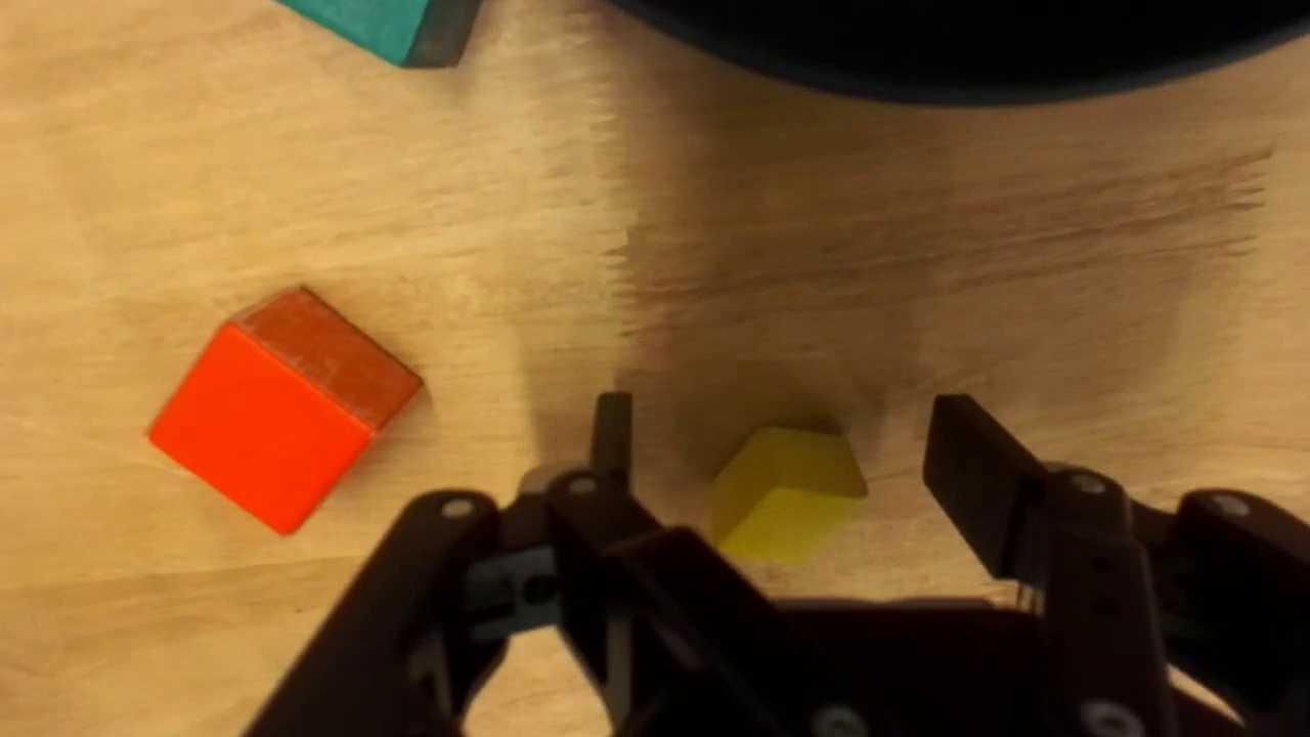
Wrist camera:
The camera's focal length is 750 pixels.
Q: The red block located at (277,408) or the black bowl located at (951,90): which one is nearer the camera?
Options: the black bowl | the red block
A: the black bowl
Q: I'm about to grab the red block located at (277,408). How wide is it?
Options: 3.7cm | 20.0cm | 11.3cm | 6.4cm
A: 3.7cm
